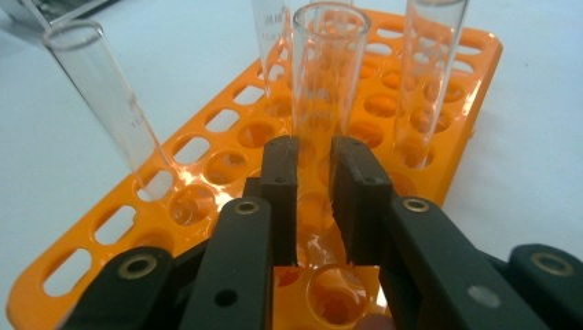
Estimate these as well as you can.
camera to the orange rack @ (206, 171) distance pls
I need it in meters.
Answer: Roughly 0.133 m
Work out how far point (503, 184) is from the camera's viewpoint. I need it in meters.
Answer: Roughly 0.167 m
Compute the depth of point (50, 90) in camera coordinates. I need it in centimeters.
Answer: Roughly 27.3 cm
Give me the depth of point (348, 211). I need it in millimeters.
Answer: Roughly 83 mm
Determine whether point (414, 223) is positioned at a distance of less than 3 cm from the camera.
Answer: No
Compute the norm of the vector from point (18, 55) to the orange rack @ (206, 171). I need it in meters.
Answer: Roughly 0.339 m
